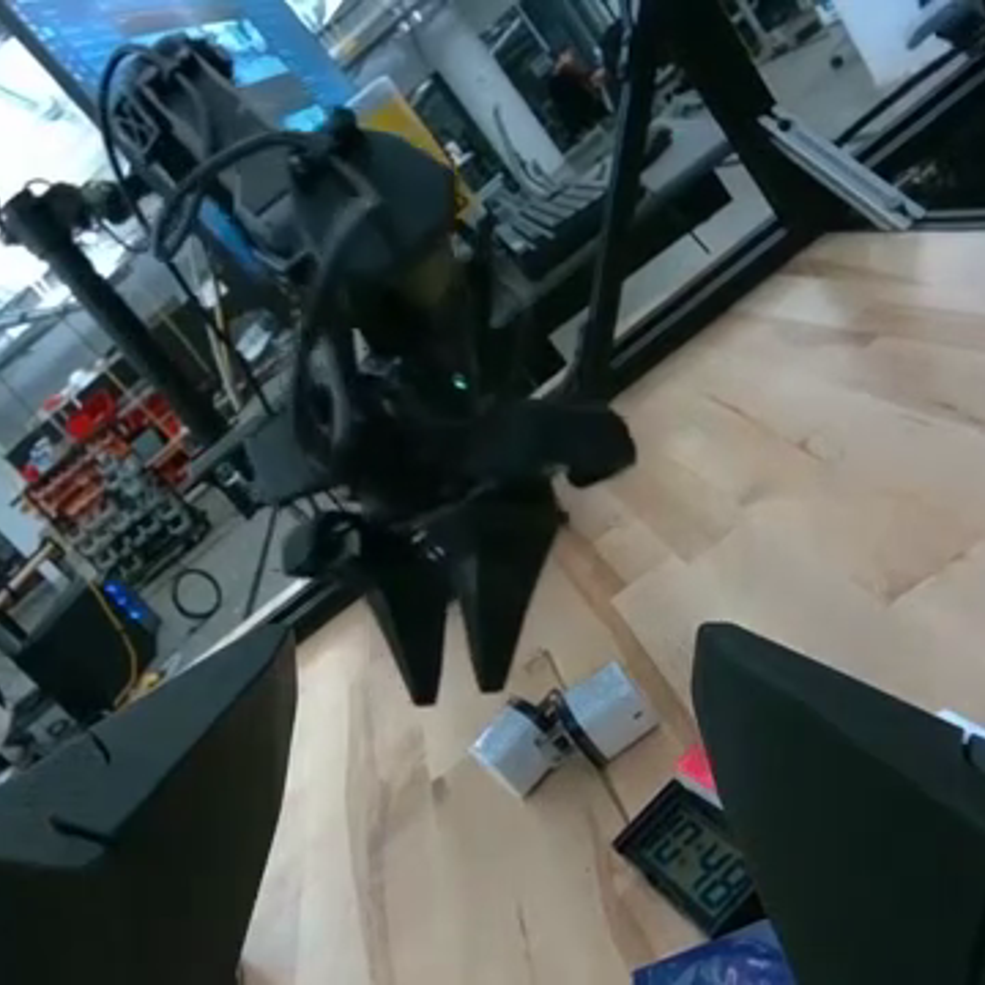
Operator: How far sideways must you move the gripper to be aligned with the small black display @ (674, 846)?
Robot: right: 7.7 cm
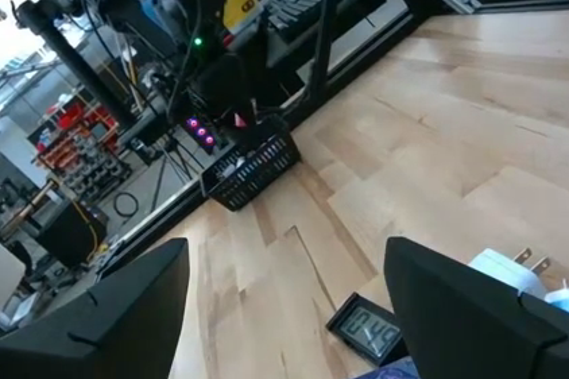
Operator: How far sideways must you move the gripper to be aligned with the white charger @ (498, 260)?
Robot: right: 12.8 cm
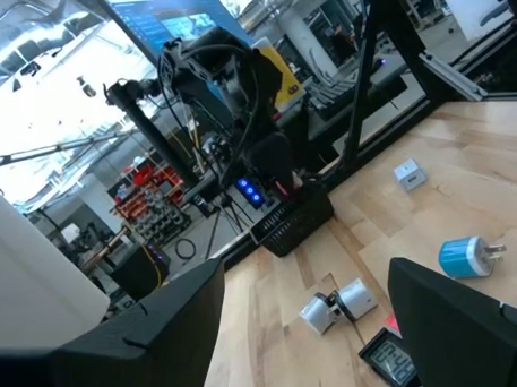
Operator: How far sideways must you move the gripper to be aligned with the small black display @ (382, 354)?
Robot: right: 8.0 cm
